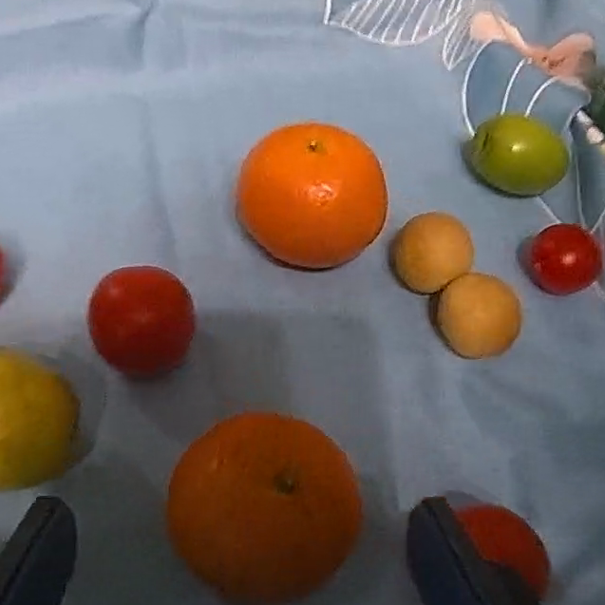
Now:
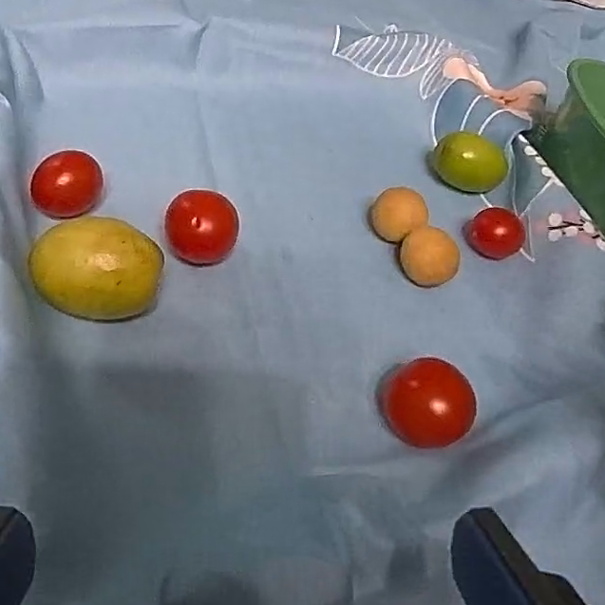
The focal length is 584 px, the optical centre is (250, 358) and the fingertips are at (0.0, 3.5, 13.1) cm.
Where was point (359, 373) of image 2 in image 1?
[389, 513]
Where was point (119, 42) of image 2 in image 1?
[37, 48]
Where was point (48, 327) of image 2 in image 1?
out of view
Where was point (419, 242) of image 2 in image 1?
[465, 298]
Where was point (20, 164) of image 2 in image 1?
out of view
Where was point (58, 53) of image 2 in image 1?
out of view
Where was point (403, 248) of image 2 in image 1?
[441, 305]
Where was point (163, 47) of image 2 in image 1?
[95, 46]
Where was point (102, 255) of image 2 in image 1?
out of view
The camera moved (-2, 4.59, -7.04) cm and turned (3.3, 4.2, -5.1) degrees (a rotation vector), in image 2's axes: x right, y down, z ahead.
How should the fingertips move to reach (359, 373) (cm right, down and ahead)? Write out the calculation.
In image 1: (389, 513)
Lens distortion: small
Without the rotation = (389, 513) rotated by (-3.3, -4.2, 5.1) degrees = (331, 557)
Shift in y = 557 - 373 = 184 px
Pixels from centre = 557 - 358 = 199 px
Depth = (focal length * move down - pixels from centre * move ahead) / shift = (584 * 4.59 - 199 * (-7.04)) / 184 = (2680.56 - (-1400.96)) / 184 = 4081.52 / 184 = 22.2 cm
Right of the camera = (x - centre x) * depth / focal length = (359 - 250) * 22.2 / 584 = 4.1 cm
Down from the camera = (y - centre y) * depth / focal length = (373 - 358) * 22.2 / 584 = 0.6 cm
From the fingertips = (right, down, depth) - fingertips = (4.1, 0.6, 22.2) - (0.0, 3.5, 13.1) = (4.1, -2.9, 9.1) cm
Is that point where the fingertips would close? no
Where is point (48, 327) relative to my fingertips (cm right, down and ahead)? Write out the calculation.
In image 1: out of view, so can't triangulate
Estimated depth ~ 18.2 cm
Right of the camera ~ -6.6 cm
Down from the camera ~ -1.0 cm
From the fingertips = (right, down, depth) - fingertips = (-6.6, -1.0, 18.2) - (0.0, 3.5, 13.1) = (-6.6, -4.5, 5.1) cm
Is that point where the fingertips would close? no
